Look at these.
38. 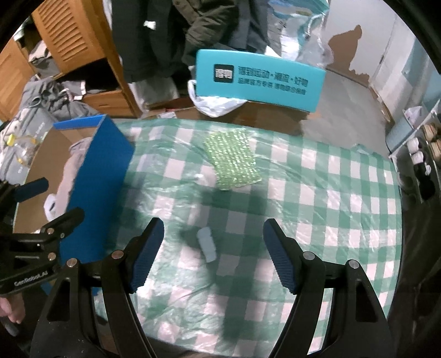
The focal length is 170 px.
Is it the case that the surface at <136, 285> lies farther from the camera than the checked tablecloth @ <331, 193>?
no
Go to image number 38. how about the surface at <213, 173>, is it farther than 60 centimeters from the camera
no
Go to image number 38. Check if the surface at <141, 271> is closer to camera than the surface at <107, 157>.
yes
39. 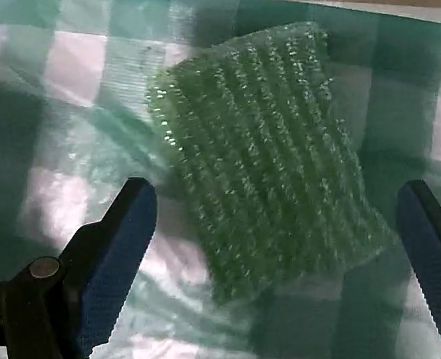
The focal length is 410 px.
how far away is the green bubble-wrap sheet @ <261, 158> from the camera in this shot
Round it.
approximately 16 centimeters
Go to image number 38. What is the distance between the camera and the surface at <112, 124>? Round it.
approximately 24 centimeters
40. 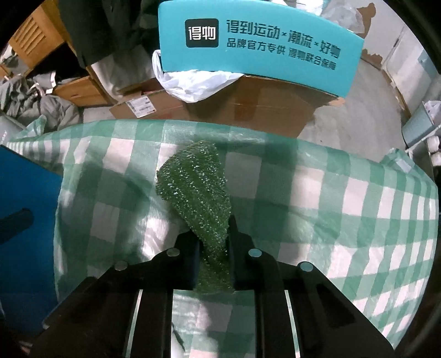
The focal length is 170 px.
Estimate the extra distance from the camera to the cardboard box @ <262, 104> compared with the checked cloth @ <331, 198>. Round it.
approximately 20 centimeters
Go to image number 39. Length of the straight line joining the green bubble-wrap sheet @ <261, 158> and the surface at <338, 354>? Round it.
approximately 10 centimeters
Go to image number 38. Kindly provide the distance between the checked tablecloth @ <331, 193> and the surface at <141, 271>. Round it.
approximately 32 centimeters
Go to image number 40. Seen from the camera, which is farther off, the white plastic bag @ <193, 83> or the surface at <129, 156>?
the white plastic bag @ <193, 83>
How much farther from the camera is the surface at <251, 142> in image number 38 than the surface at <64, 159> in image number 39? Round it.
12 centimeters
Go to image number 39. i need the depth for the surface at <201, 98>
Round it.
approximately 16 centimeters
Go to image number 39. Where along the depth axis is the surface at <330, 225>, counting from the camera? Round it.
approximately 16 centimeters
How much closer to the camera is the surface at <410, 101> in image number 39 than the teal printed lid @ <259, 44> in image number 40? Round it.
3 centimeters
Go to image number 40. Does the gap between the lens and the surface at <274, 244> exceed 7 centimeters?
yes
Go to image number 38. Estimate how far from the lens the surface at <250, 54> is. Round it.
approximately 33 centimeters
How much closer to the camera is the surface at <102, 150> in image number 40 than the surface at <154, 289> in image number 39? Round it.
3 centimeters
